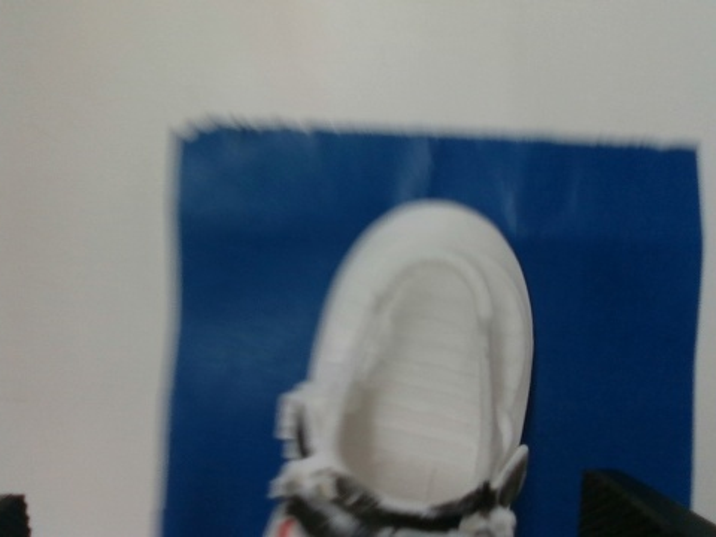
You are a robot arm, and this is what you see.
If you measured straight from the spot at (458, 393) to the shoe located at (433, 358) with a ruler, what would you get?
0.010 m
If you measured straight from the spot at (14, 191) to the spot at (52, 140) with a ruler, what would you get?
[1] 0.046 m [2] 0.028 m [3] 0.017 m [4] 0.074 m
3
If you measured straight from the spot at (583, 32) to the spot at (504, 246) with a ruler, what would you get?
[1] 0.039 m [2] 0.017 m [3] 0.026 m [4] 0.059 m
4
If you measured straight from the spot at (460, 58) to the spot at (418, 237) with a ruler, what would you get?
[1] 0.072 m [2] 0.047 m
2
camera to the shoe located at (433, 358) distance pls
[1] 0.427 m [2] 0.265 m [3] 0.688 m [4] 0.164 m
4
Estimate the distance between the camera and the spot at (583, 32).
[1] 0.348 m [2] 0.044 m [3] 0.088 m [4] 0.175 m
4
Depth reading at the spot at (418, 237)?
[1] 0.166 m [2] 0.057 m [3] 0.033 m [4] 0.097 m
1
